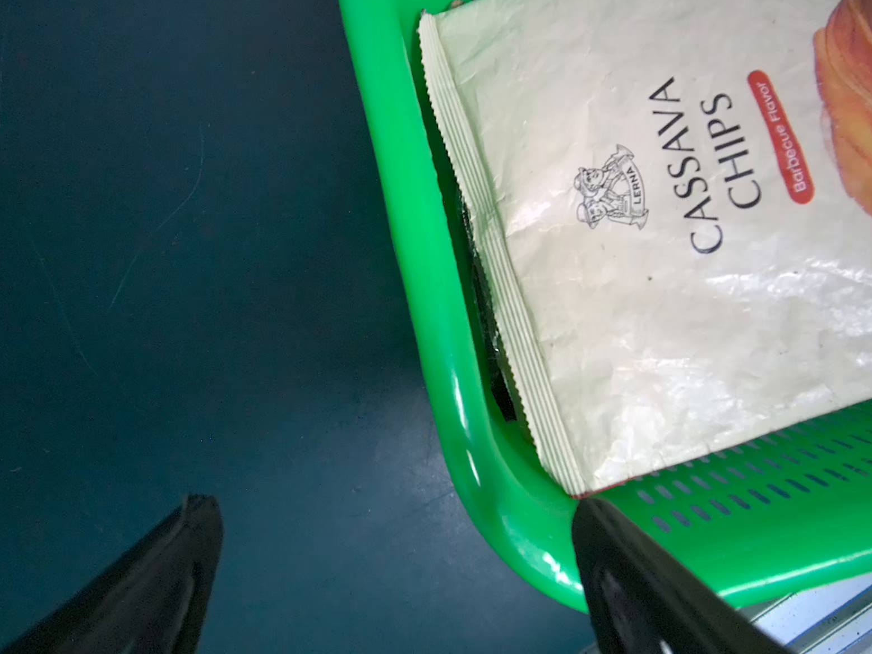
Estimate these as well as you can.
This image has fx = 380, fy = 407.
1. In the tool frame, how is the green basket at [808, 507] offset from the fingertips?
Right by 13.6 centimeters, down by 2.4 centimeters and forward by 2.1 centimeters.
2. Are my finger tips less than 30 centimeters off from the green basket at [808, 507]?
Yes.
